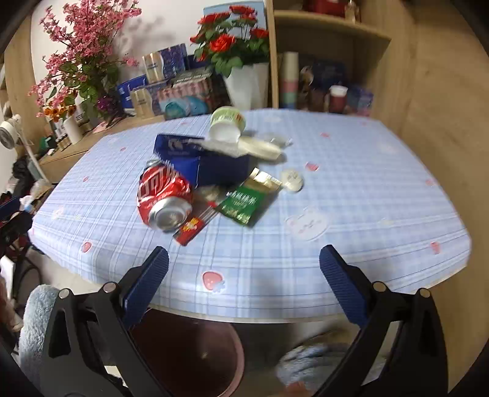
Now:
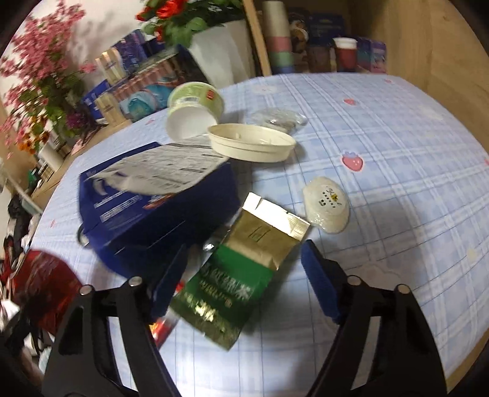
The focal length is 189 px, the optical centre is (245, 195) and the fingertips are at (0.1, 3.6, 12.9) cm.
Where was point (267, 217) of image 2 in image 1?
[262, 178]
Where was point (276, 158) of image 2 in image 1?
[271, 157]
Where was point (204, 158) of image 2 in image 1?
[237, 149]
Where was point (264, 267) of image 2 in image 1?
[260, 192]
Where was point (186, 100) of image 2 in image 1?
[225, 118]
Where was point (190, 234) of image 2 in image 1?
[220, 182]
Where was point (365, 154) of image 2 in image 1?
[321, 163]
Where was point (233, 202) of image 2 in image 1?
[246, 173]
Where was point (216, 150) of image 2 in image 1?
[242, 147]
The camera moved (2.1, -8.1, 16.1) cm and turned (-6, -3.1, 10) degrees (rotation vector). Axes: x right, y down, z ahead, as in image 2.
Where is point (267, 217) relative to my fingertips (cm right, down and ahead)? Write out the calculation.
Match in image 1: (262, 178)
Lens distortion: small
With the camera's turn undone = (262, 178) rotated by (6, 3.1, -10) degrees = (268, 154)
Disparity in y = 154 - 217 = -63 px
Pixels from centre = 154 - 195 = -41 px
Depth = (focal length * move down - pixels from centre * move ahead) / disparity = (189 * (-8.1) - (-41) * 16.1) / (-63) = (-1530.9 - (-660.1)) / (-63) = -870.8 / (-63) = 13.8 cm
Right of the camera = (x - centre x) * depth / focal length = (267 - 245) * 13.8 / 189 = 1.6 cm
Down from the camera = (y - centre y) * depth / focal length = (217 - 195) * 13.8 / 189 = 1.6 cm
Offset = (right, down, depth) - fingertips = (1.6, 1.6, 13.8) - (0.1, 3.6, 12.9) = (1.5, -2.0, 0.9) cm
Is that point where the fingertips would close? maybe
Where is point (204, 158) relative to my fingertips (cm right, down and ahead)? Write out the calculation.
Match in image 1: (237, 149)
Lens distortion: small
With the camera's turn undone = (237, 149) rotated by (6, 3.1, -10) degrees = (237, 129)
Disparity in x = 237 - 204 = 33 px
Pixels from centre = 237 - 245 = -8 px
Depth = (focal length * move right - pixels from centre * move ahead) / disparity = (189 * 2.1 - (-8) * 16.1) / 33 = (396.9 - (-128.8)) / 33 = 525.7 / 33 = 15.9 cm
Right of the camera ≈ -3.5 cm
Down from the camera ≈ -3.3 cm
Offset = (right, down, depth) - fingertips = (-3.5, -3.3, 15.9) - (0.1, 3.6, 12.9) = (-3.6, -6.9, 3.0) cm
Is that point where the fingertips would close? no
